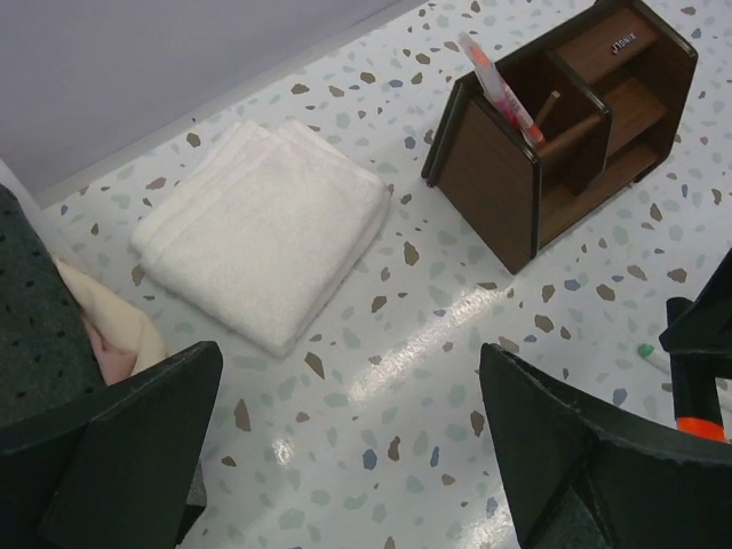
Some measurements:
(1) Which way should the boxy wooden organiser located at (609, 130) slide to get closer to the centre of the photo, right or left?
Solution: left
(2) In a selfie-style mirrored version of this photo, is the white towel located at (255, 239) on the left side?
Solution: no
